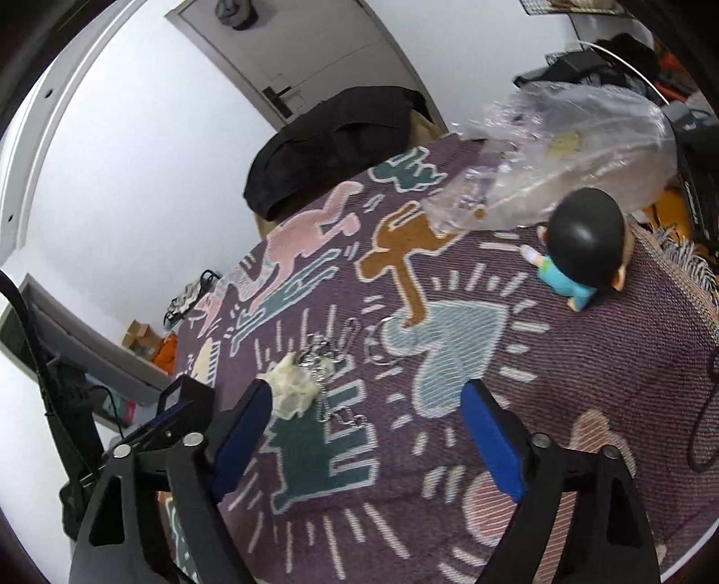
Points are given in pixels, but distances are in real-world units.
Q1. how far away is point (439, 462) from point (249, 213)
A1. Roughly 181.6 centimetres in a straight line.

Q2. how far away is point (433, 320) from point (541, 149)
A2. Roughly 19.0 centimetres in a straight line.

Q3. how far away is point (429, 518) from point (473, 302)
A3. Roughly 17.4 centimetres in a straight line.

